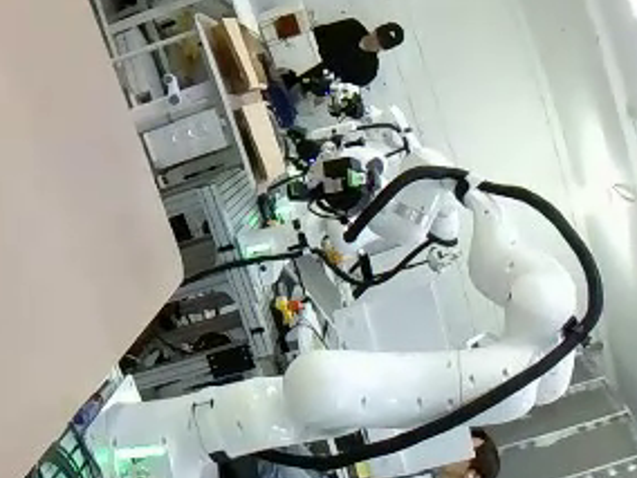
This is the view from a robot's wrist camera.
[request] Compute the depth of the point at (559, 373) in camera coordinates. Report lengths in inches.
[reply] Approximately 46.9 inches.
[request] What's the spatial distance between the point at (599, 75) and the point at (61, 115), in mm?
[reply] Approximately 4167 millimetres.
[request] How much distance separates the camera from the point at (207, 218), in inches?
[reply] Approximately 105.7 inches.
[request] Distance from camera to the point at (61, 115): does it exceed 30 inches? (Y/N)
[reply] Y.
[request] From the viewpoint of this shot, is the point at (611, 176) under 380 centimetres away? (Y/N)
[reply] N.
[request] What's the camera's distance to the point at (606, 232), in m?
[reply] Approximately 5.044 metres.
